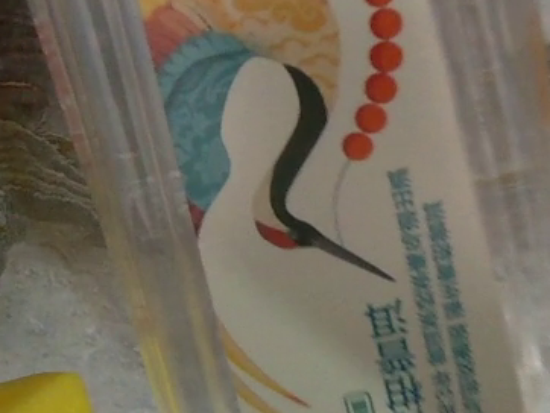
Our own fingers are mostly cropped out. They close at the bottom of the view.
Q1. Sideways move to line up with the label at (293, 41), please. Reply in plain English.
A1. It comes to 0.3 inches to the left.

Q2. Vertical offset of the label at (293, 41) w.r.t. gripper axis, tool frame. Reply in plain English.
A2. I'd say 2.3 inches up.

